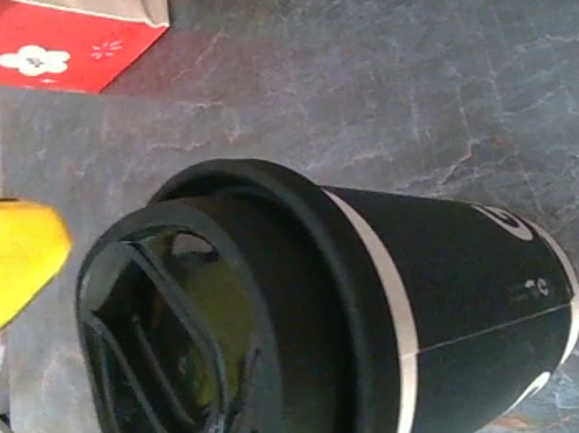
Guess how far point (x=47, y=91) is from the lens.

Approx. 535 mm

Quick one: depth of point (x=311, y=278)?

Approx. 120 mm

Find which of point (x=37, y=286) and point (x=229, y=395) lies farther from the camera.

Point (x=37, y=286)

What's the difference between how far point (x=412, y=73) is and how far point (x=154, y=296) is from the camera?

Approx. 92 mm

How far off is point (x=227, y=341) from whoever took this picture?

Approx. 126 mm

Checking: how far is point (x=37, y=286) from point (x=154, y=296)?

Approx. 118 mm

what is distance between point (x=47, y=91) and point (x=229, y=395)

Approx. 471 mm

